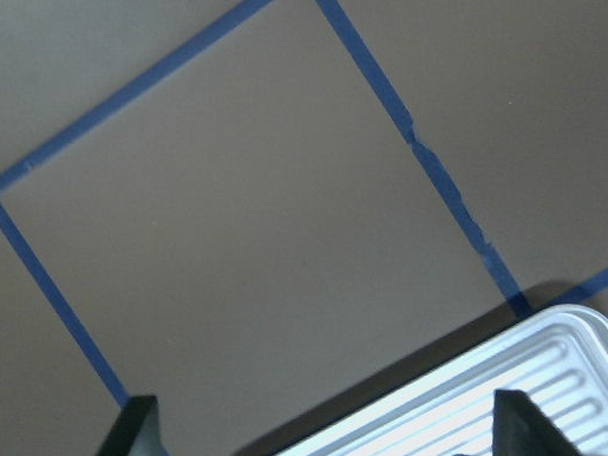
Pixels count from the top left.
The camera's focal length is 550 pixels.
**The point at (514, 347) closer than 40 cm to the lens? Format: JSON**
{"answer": true}

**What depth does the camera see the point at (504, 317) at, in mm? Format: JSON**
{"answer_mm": 326}

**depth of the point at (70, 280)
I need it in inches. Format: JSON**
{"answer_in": 13.6}

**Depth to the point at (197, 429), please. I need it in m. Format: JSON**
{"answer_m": 0.355}

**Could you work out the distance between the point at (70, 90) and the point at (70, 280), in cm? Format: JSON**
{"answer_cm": 11.9}

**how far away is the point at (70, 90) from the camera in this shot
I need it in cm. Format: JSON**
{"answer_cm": 32.6}

